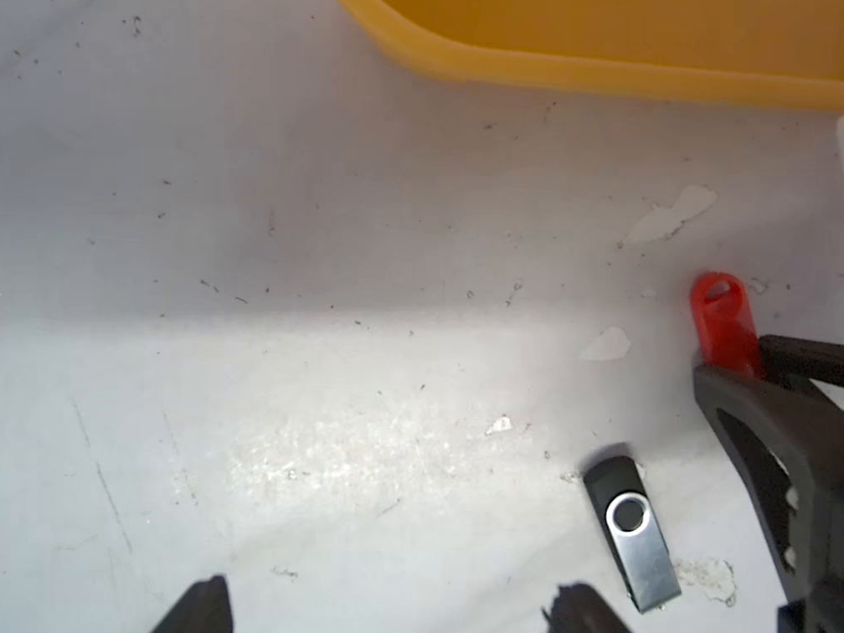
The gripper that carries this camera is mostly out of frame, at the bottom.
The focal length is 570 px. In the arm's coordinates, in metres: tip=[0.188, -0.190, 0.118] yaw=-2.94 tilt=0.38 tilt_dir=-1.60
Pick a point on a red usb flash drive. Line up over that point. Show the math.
Red usb flash drive: pixel (720, 313)
Spot straight below the gripper: (372, 420)
Offset right in the image ≈ 0.118 m
Offset up in the image ≈ 0.034 m
Image right, in the arm's axes = (cos(yaw), sin(yaw)) = (cos(-2.94), sin(-2.94)) = (-0.980, -0.200)
Image up, in the arm's axes = (-sin(yaw), cos(yaw)) = (0.200, -0.980)
Move = offset right · image right + offset up · image up = 0.118 · (-0.980, -0.200) + 0.034 · (0.200, -0.980) = (-0.109, -0.057) m
Goal = tip + move = (0.188, -0.190) + (-0.109, -0.057) = (0.079, -0.247) m
Length of the move = √((-0.109)² + (-0.057)²) = 0.123 m
Lined up to begin with (within 0.02 m)? 0.123 ≥ 0.02, so no
